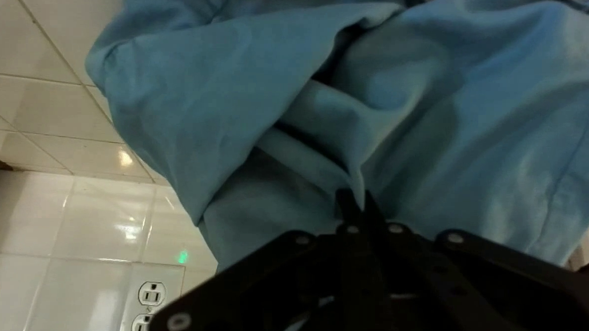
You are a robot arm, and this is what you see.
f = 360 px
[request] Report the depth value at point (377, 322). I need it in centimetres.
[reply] approximately 7.6 cm
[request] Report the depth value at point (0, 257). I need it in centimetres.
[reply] approximately 46.2 cm
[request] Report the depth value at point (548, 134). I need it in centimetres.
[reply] approximately 16.1 cm
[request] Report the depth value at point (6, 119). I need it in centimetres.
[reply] approximately 36.7 cm
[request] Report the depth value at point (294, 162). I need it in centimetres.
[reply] approximately 15.8 cm
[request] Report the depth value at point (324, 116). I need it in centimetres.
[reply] approximately 15.2 cm
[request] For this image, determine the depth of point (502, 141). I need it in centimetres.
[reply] approximately 16.0 cm
